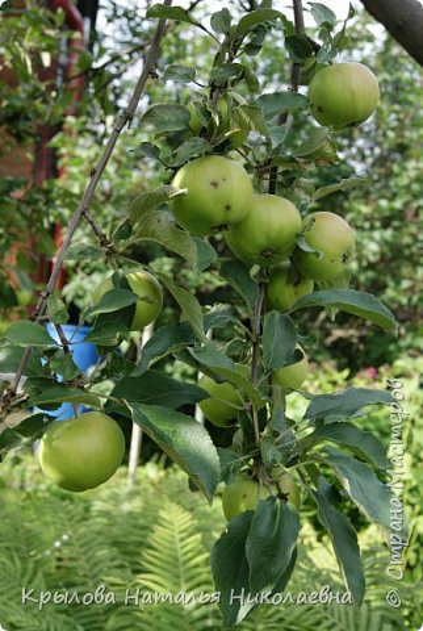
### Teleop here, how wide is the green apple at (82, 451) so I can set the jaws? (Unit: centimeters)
About 6.4 centimeters across.

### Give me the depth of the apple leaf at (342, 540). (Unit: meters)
Close to 0.921 meters.

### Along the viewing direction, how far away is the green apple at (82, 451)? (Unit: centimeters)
The depth is 90.7 centimeters.

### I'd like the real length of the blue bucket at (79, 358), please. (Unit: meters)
About 0.251 meters, I think.

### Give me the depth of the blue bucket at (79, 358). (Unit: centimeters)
It's roughly 348.6 centimeters from the lens.

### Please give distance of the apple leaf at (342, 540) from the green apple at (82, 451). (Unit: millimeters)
It comes to 201 millimeters.

